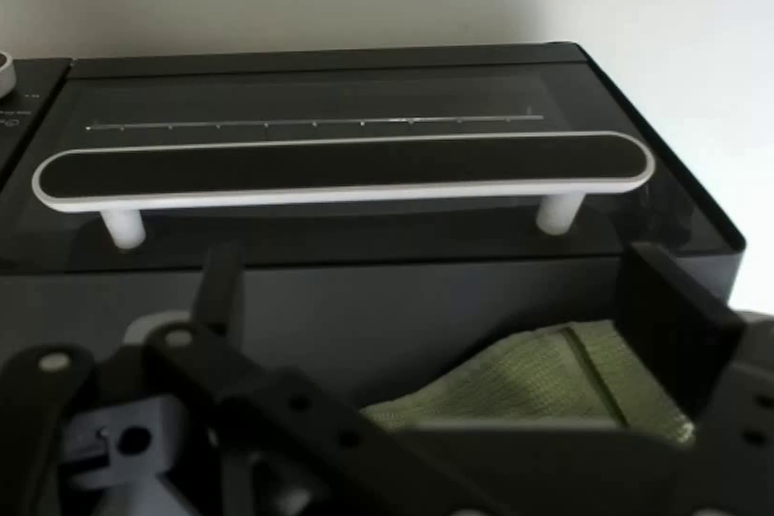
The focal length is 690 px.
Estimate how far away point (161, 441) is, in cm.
11.5
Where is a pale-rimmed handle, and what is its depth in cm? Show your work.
Pixel: (347, 167)
Opposite edges: (38, 199), (650, 179)
Size in pixels = sqrt((650 - 38)^2 + (199 - 179)^2) = 612 px
True size: about 19.8 cm
Distance from the camera = focal length * true size / size in pixels = 690 * 19.8 / 612 = 22.3 cm
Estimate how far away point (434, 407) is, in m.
0.261
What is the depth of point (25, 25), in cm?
40.9
